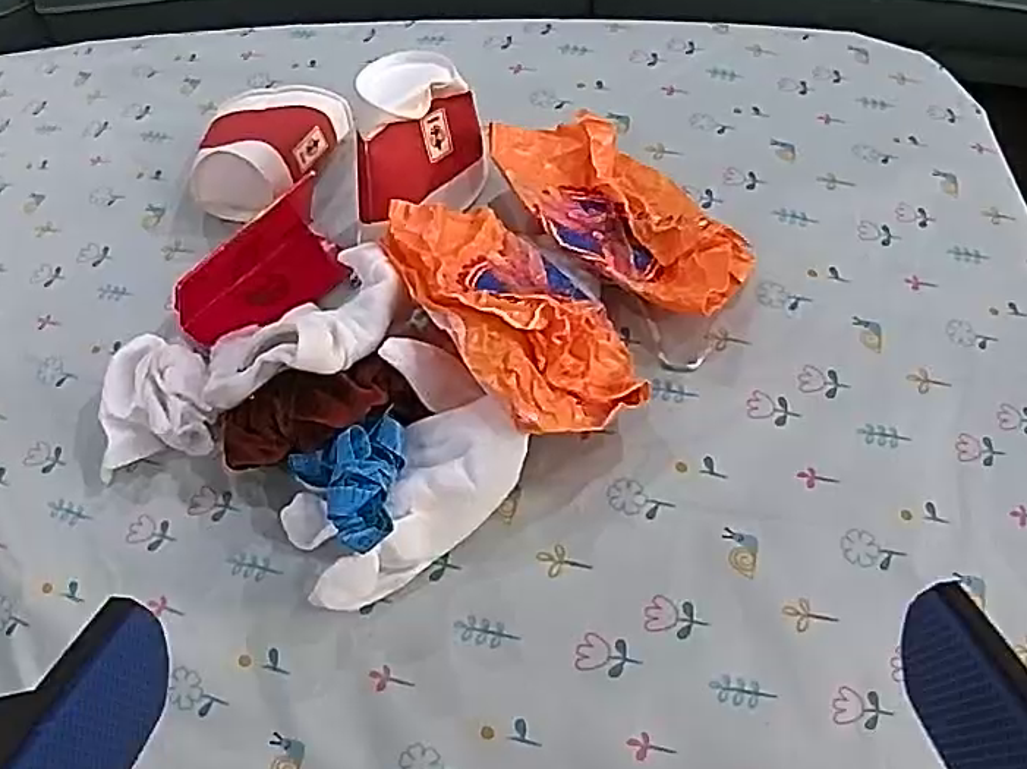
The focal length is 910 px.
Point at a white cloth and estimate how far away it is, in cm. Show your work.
Position in the image: (317, 336)
Opposite edges: (208, 409), (394, 276)
Size in pixels = sqrt((394 - 208)**2 + (409 - 276)**2) = 229 px
Actual size ~ 9.4 cm
Distance from the camera = focal length * actual size / size in pixels = 910 * 9.4 / 229 = 37.4 cm
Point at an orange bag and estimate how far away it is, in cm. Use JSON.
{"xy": [601, 202], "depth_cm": 46.5}
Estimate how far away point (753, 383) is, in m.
0.39
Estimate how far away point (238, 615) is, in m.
0.33
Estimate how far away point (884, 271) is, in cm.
43.4
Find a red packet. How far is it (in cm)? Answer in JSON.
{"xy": [276, 262], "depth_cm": 45.3}
